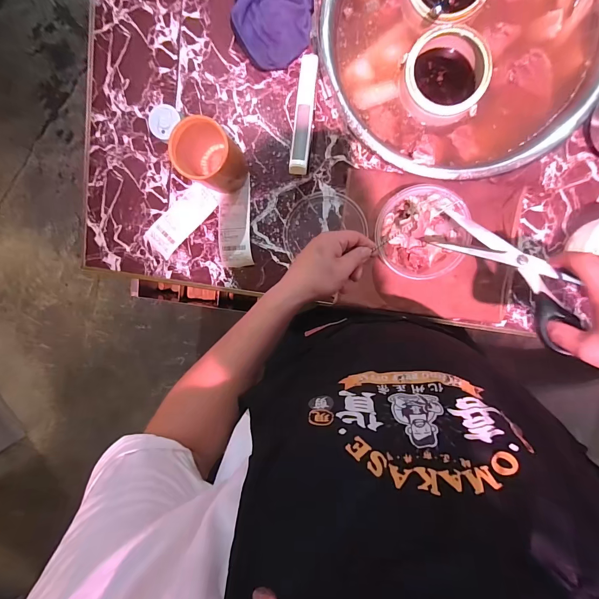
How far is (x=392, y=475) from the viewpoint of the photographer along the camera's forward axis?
221mm

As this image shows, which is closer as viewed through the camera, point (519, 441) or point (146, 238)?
point (519, 441)

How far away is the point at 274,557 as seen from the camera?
0.561 feet

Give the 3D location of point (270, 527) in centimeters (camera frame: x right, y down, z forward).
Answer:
(-1.6, 12.8, 18.5)

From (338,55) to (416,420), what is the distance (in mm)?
565

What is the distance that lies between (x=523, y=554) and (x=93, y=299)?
166.3 centimetres

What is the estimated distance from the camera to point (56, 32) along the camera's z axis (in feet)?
4.353

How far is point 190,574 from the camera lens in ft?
0.562

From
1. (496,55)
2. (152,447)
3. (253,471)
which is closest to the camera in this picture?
(253,471)

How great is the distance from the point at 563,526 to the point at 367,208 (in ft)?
1.474

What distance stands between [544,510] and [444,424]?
0.072 metres

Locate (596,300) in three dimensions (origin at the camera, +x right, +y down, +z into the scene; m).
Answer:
(0.287, 0.001, 0.319)

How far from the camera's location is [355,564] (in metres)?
0.172

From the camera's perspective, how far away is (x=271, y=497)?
20.0cm

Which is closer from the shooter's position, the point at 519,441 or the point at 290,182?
the point at 519,441

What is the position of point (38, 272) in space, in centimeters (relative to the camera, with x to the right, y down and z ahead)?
(-115.9, -11.8, 146.3)

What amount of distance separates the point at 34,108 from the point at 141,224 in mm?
1313

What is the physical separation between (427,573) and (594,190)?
0.605 metres

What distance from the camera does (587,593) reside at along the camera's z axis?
16.3 centimetres

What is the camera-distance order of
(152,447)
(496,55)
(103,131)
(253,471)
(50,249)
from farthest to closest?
(50,249) > (103,131) > (496,55) > (152,447) > (253,471)

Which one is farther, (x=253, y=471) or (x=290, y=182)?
(x=290, y=182)

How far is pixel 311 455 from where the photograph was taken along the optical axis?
0.227 metres

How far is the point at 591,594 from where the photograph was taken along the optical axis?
0.162 m
